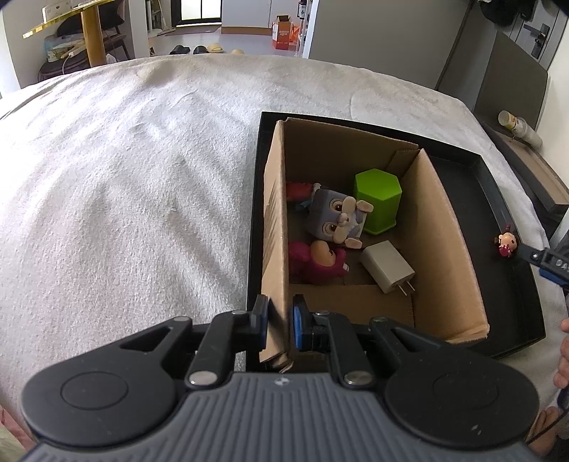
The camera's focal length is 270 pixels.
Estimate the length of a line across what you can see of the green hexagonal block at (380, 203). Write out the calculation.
Actual size ≈ 6.6 cm
Edges: (371, 168), (388, 230)
Size in pixels = √((388 − 371)² + (230 − 168)²) = 64 px
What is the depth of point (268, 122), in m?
0.341
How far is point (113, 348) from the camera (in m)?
0.064
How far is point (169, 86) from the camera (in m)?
0.471
